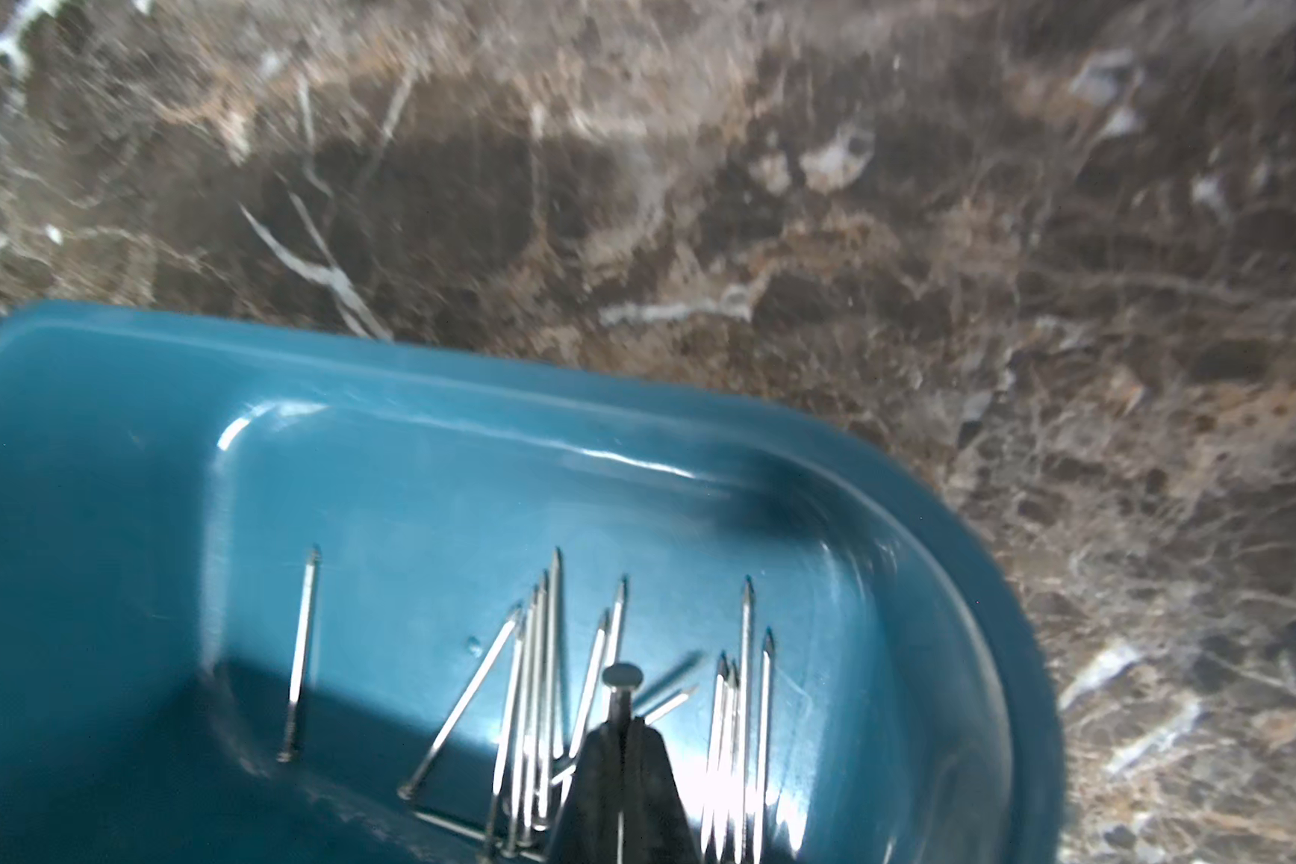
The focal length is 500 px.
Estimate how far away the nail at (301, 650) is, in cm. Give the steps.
Physical span ≈ 7.7 cm
Edges: (285, 762), (317, 548)
Apparent span = sqrt((317 - 285)^2 + (762 - 548)^2) = 216 px
Depth = focal length * physical span / apparent span = 500 * 7.7 / 216 = 17.8 cm
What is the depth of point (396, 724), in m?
0.172
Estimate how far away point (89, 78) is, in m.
0.194
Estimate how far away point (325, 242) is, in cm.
16.9
